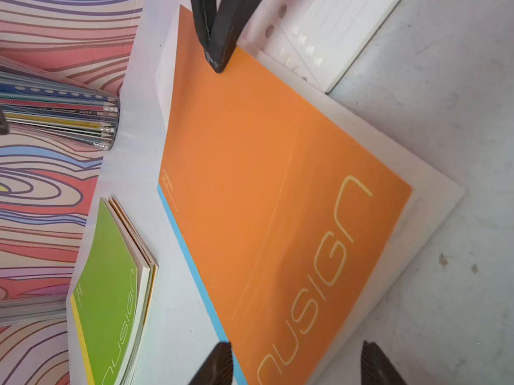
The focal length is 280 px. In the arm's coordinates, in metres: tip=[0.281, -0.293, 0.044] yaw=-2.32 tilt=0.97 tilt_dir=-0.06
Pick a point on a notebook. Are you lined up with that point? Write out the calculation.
Notebook: at (110, 299)
Where the gripper would land, going straight down: (348, 341)
Error right in the picture ≈ -0.297 m
Error up in the picture ≈ -0.003 m
Picture right, in the arm's axes = (cos(yaw), sin(yaw)) = (cos(-2.32), sin(-2.32)) = (-0.681, -0.732)
Picture up, in the arm's axes = (-sin(yaw), cos(yaw)) = (0.732, -0.681)
Move = error right · picture right + error up · picture up = -0.297 · (-0.681, -0.732) + (-0.003) · (0.732, -0.681) = (0.200, 0.219) m
New position = tip + move = (0.281, -0.293) + (0.200, 0.219) = (0.481, -0.074) m
Distance to move = √(0.200² + 0.219²) = 0.297 m
Lined up (within 0.02 m)? 0.297 ≥ 0.02, so no
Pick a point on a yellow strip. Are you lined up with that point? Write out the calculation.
Yellow strip: at (90, 378)
Where the gripper would land, going straight down: (348, 341)
Error right in the picture ≈ -0.314 m
Error up in the picture ≈ -0.078 m
Picture right, in the arm's axes = (cos(yaw), sin(yaw)) = (cos(-2.32), sin(-2.32)) = (-0.681, -0.732)
Picture up, in the arm's axes = (-sin(yaw), cos(yaw)) = (0.732, -0.681)
Move = error right · picture right + error up · picture up = -0.314 · (-0.681, -0.732) + (-0.078) · (0.732, -0.681) = (0.157, 0.283) m
New position = tip + move = (0.281, -0.293) + (0.157, 0.283) = (0.438, -0.010) m
Distance to move = √(0.157² + 0.283²) = 0.324 m
Lined up (within 0.02 m)? 0.324 ≥ 0.02, so no
